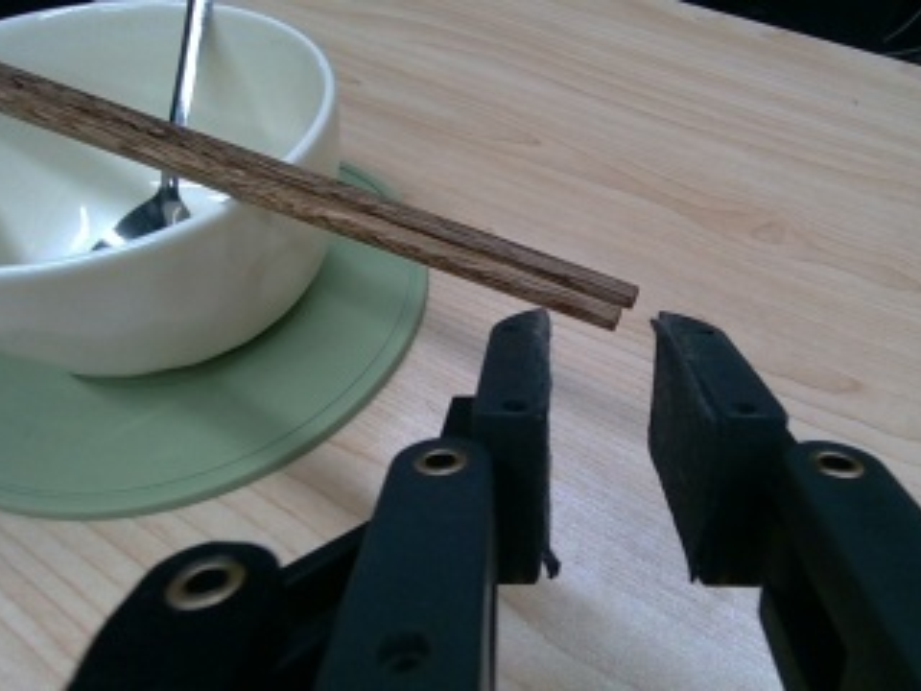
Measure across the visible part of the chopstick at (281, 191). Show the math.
Actual size ~ 1.1 cm
Edges: (274, 212), (291, 166)
Size in the image = sqrt((291 - 274)**2 + (212 - 166)**2) = 49 px
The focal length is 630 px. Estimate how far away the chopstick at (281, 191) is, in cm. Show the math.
Depth = focal length * actual size / size in the image = 630 * 1.1 / 49 = 14.1 cm
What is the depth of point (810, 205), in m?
0.252
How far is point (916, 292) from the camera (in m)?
0.224
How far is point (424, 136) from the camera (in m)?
0.272
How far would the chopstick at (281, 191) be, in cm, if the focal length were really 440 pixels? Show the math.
Depth = focal length * actual size / size in the image = 440 * 1.1 / 49 = 9.9 cm
